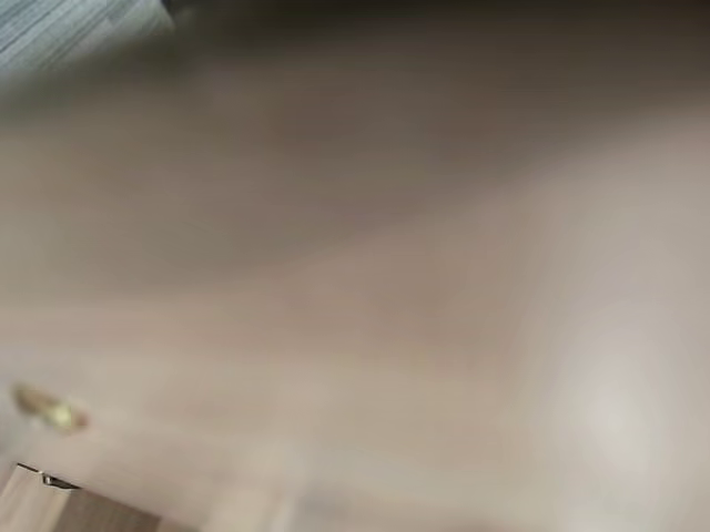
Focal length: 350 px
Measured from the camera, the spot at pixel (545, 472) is 11.2 cm away.
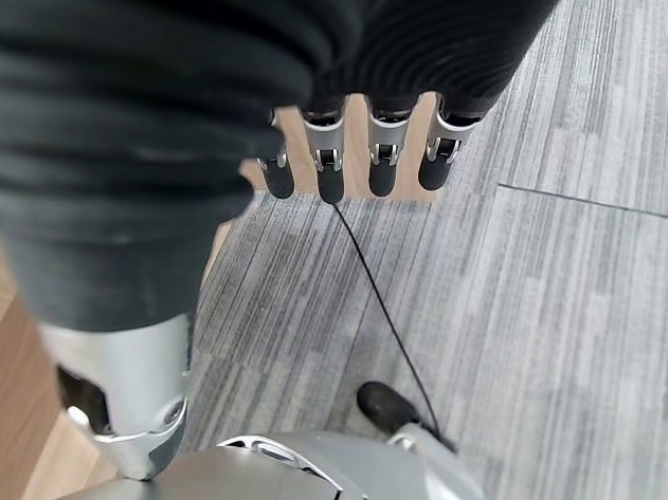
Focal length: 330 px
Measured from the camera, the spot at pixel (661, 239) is 60.5 cm away.
